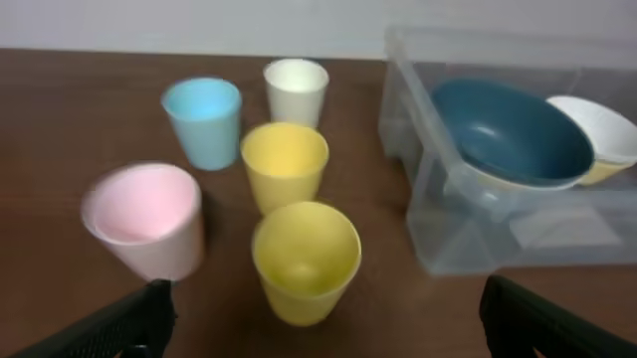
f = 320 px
> What sign is the pink cup at [142, 204]'s horizontal offset from centre if rightward counts as positive, positive or negative?
a. positive
b. negative
b.
> If a divider is placed between the pink cup at [142, 204] and the yellow cup at [284, 147], on which side of it in the image does the pink cup at [142, 204] end up, right or left?
a. left
b. right
a.
> Which edge of the photo, left or right, is the blue cup at [202, 99] farther from?
a. right
b. left
a.
